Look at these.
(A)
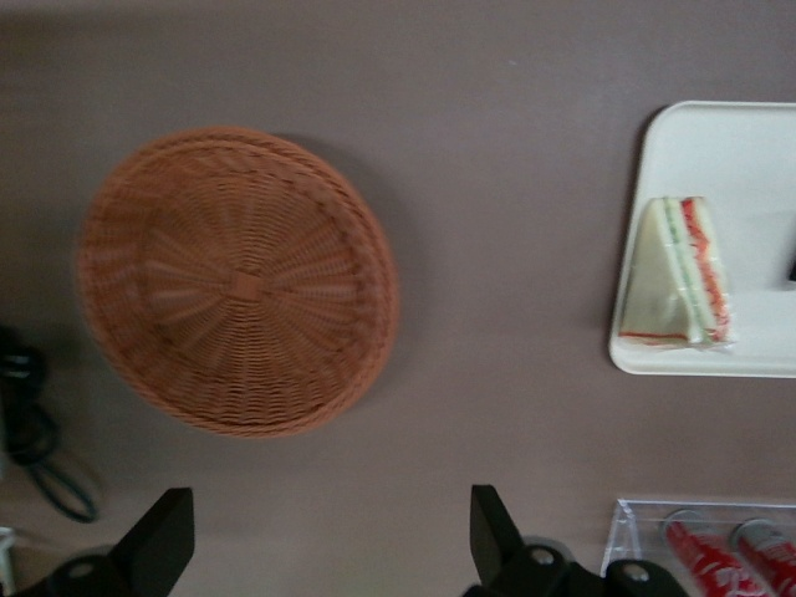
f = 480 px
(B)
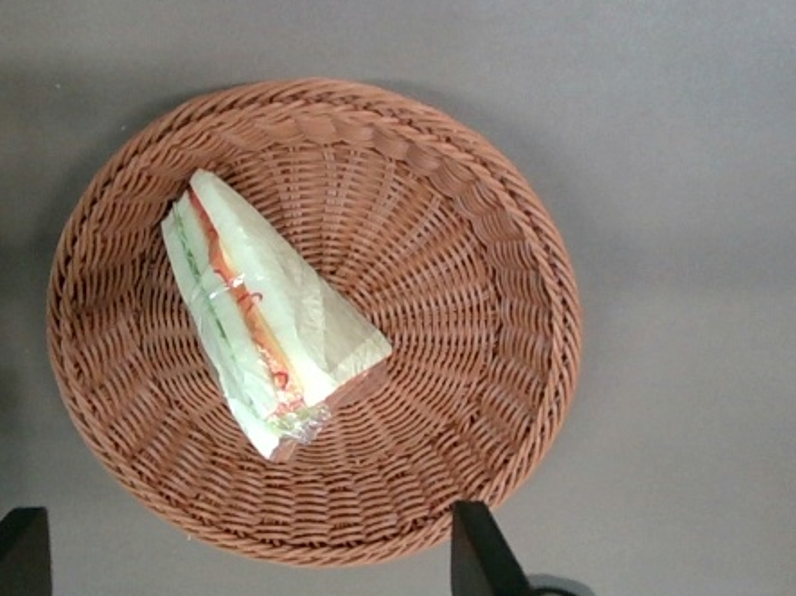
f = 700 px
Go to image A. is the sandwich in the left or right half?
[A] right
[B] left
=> [A]
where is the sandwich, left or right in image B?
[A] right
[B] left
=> [B]
